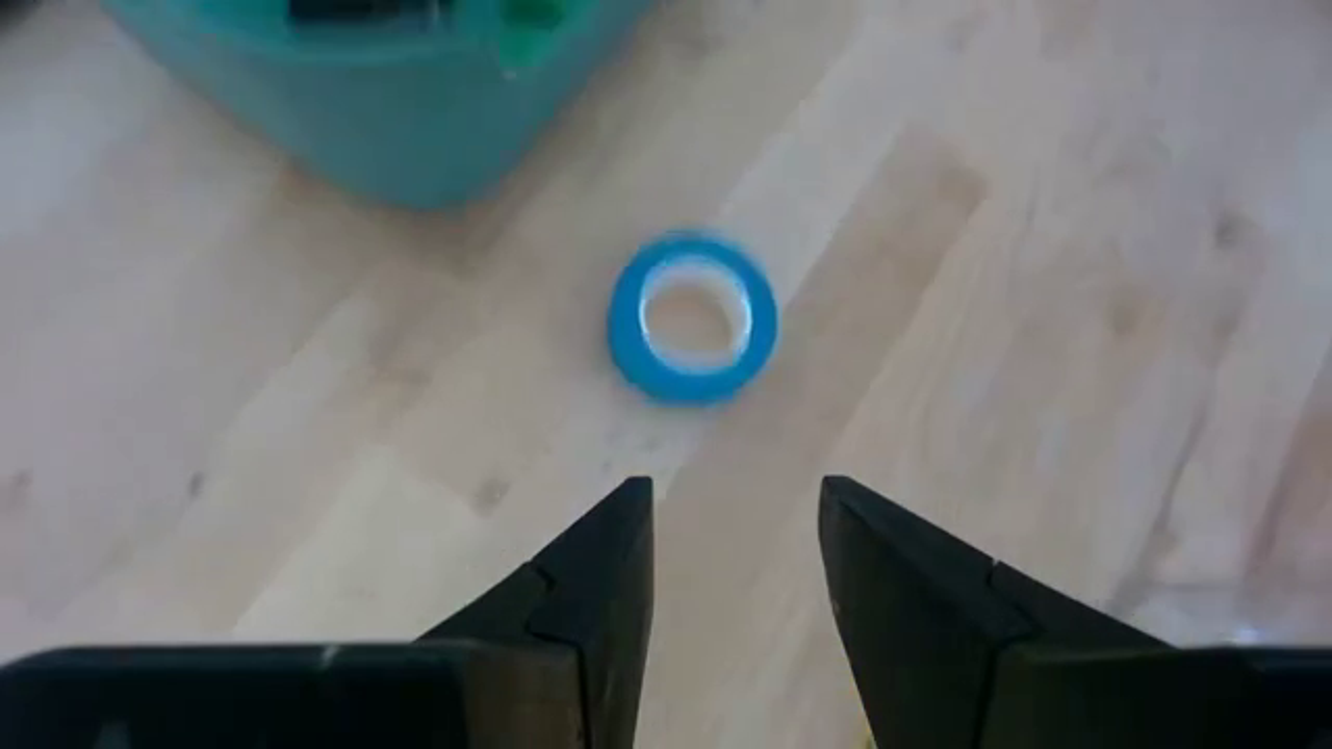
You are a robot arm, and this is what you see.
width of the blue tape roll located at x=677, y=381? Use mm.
My estimate is 65 millimetres.

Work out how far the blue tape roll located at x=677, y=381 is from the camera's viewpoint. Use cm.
Its depth is about 24.6 centimetres.

